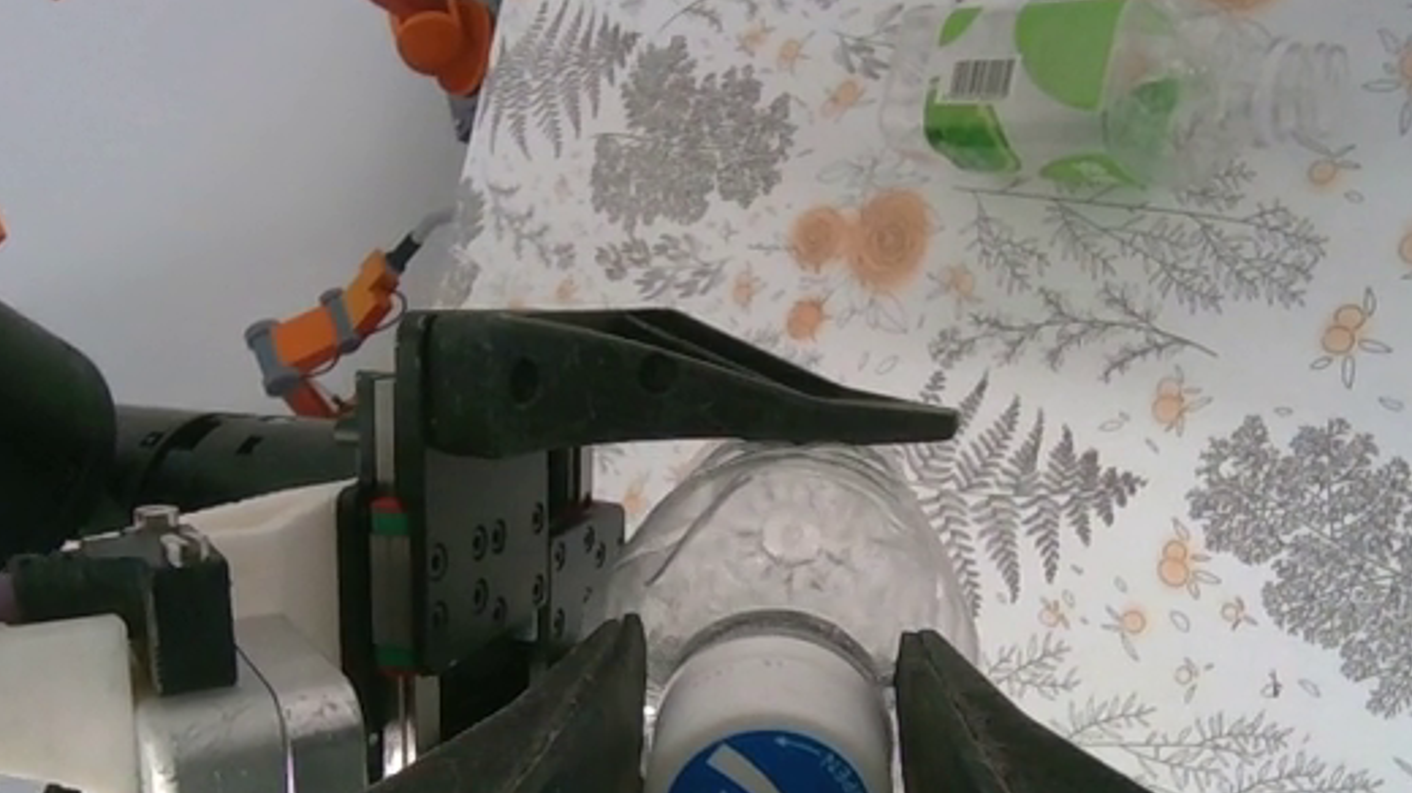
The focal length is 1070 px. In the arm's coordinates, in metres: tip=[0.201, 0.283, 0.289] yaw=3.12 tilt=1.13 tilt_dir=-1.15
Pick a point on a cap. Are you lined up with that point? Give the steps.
Cap: pixel (767, 772)
Going straight down, the gripper lands at: (1332, 626)
Error right in the picture: about 0.019 m (measured in the arm's xy plane; from this camera angle, the point appears left of the landing spot)
Error up in the picture: about -0.013 m
Picture right, in the arm's axes = (cos(yaw), sin(yaw)) = (cos(3.12), sin(3.12)) = (-1.000, 0.022)
Picture up, in the arm's axes = (-sin(yaw), cos(yaw)) = (-0.022, -1.000)
Move = error right * picture right + error up * picture up = 0.019 * (-1.000, 0.022) + (-0.013) * (-0.022, -1.000) = (-0.019, 0.013) m
Target = tip + move = (0.201, 0.283) + (-0.019, 0.013) = (0.182, 0.296) m
Length of the move = sqrt((-0.019)^2 + 0.013^2) = 0.023 m
Lined up (within 0.02 m)? 0.023 >= 0.02, so no
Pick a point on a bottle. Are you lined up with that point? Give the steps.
Bottle: pixel (1087, 93)
Going straight down, the gripper lands at: (1332, 626)
Error right in the picture: about -0.053 m
Error up in the picture: about 0.178 m
Picture right, in the arm's axes = (cos(yaw), sin(yaw)) = (cos(3.12), sin(3.12)) = (-1.000, 0.022)
Picture up, in the arm's axes = (-sin(yaw), cos(yaw)) = (-0.022, -1.000)
Move = error right * picture right + error up * picture up = -0.053 * (-1.000, 0.022) + 0.178 * (-0.022, -1.000) = (0.049, -0.179) m
Target = tip + move = (0.201, 0.283) + (0.049, -0.179) = (0.250, 0.104) m
Length of the move = sqrt(0.049^2 + (-0.179)^2) = 0.186 m
Lined up (within 0.02 m)? 0.186 >= 0.02, so no
